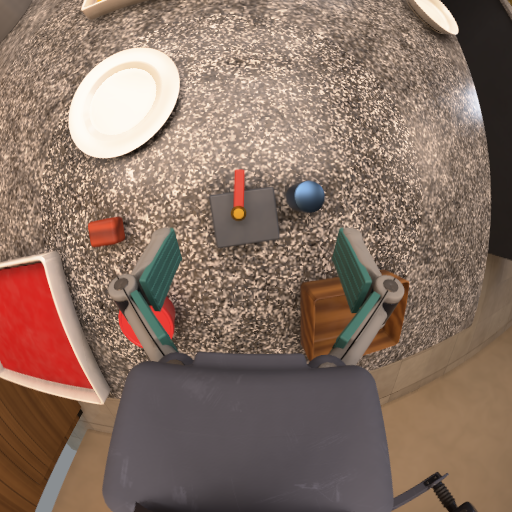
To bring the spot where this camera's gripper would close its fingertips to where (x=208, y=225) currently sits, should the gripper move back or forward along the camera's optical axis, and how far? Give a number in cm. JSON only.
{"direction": "forward", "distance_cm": 28.4}

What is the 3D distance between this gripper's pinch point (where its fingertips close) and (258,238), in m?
0.287

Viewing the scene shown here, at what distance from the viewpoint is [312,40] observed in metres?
0.343

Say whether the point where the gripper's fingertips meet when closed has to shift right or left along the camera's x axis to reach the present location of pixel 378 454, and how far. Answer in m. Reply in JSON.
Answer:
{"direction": "right", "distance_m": 0.028}

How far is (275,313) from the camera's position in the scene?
18.78 inches

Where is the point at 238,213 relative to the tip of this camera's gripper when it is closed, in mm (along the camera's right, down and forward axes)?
(-30, -65, 254)

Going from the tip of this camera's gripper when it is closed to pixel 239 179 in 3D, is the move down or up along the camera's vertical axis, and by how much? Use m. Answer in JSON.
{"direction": "up", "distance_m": 0.124}

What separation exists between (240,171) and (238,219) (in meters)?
0.084

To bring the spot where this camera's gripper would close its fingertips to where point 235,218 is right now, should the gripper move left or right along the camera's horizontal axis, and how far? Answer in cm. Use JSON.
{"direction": "left", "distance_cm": 3.6}

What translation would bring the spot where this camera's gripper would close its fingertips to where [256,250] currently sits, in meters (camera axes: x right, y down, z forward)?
(0.001, -0.003, 0.305)

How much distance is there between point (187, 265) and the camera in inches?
17.07

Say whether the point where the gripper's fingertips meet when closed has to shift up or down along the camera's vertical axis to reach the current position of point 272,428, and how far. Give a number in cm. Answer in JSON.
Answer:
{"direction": "down", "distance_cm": 4.6}

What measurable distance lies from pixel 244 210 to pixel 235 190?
3.8 centimetres

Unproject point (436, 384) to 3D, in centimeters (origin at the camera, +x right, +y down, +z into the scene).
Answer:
(229.9, 163.7, 196.4)

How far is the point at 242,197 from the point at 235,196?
12mm

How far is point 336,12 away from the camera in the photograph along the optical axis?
0.320 meters

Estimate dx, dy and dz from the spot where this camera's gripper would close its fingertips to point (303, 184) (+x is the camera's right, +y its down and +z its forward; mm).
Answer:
(78, -110, 225)

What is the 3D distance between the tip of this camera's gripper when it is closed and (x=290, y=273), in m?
0.334

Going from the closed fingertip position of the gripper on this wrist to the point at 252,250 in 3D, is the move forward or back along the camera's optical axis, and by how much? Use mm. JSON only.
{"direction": "forward", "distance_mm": 304}

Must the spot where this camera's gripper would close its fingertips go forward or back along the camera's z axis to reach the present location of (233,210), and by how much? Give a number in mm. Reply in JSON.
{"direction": "forward", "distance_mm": 254}
